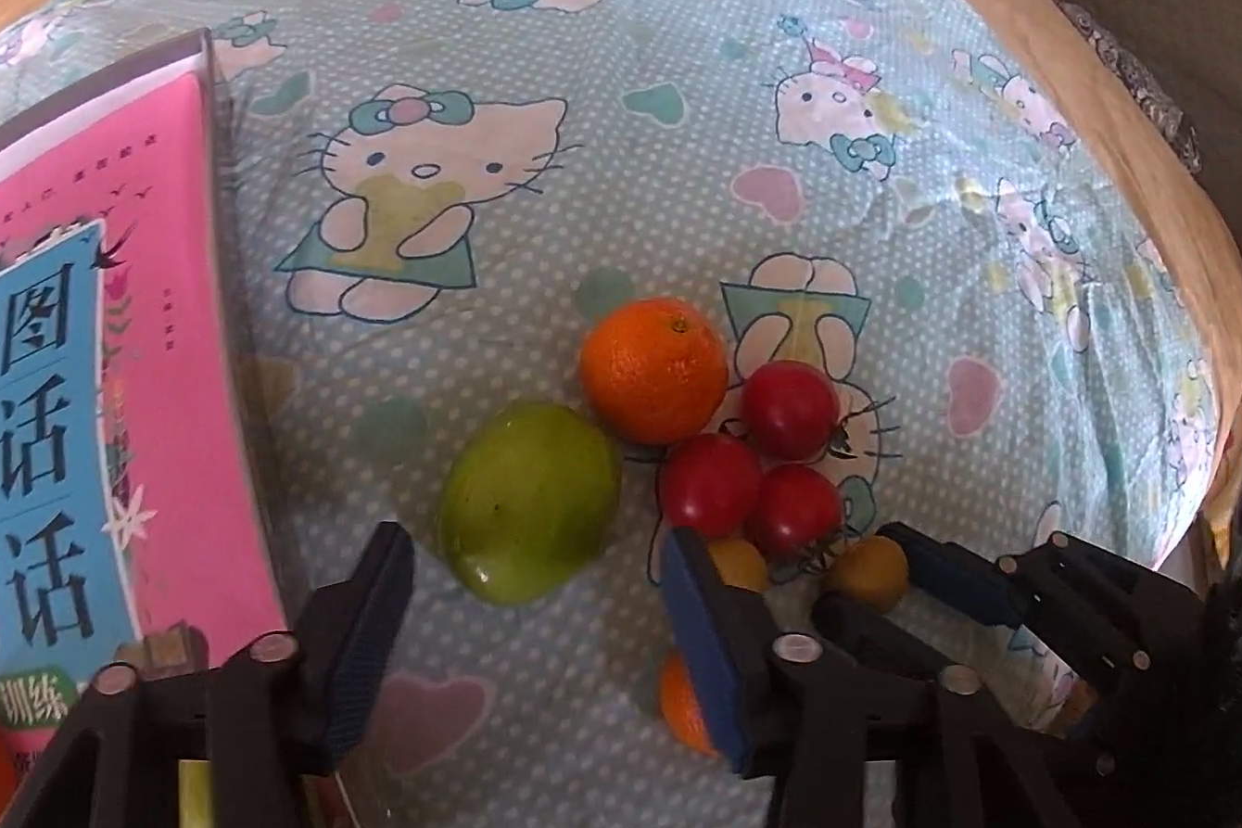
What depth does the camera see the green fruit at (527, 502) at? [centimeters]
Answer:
Around 12.9 centimeters.
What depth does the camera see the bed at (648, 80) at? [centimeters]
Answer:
Around 22.8 centimeters.
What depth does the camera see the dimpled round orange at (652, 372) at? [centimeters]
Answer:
Around 14.8 centimeters.
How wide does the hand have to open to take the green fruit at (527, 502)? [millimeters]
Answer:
Around 51 millimeters.
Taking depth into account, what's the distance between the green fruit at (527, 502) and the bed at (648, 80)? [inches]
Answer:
Around 7.8 inches.
